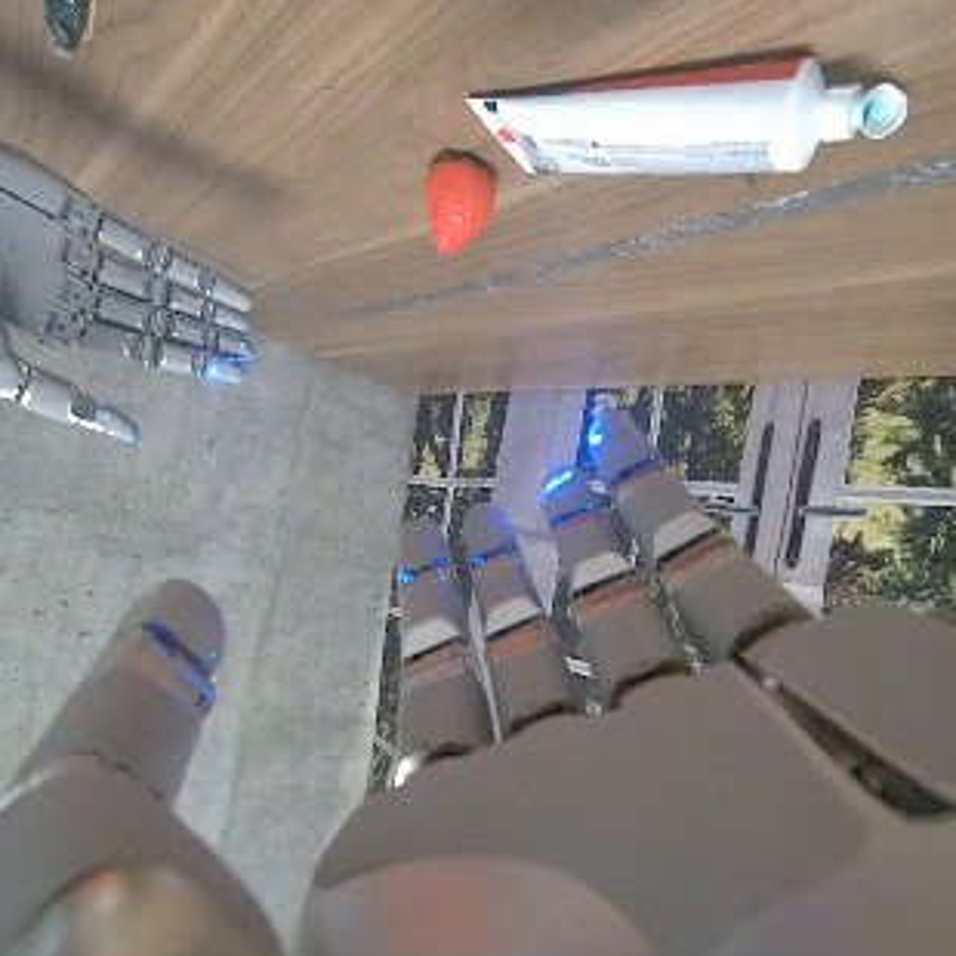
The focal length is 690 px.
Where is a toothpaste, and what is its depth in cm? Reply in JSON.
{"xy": [676, 124], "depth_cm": 29.4}
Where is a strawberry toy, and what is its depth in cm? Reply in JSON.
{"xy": [451, 201], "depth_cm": 39.8}
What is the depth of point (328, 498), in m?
1.039
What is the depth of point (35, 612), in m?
0.812
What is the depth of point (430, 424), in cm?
108.5
